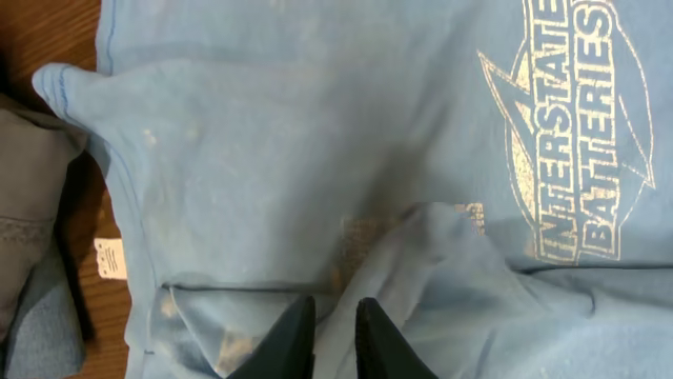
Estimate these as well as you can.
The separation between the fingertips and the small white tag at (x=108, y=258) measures 19.2 cm.
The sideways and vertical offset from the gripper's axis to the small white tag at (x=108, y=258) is 14.7 cm to the left and 6.3 cm down.
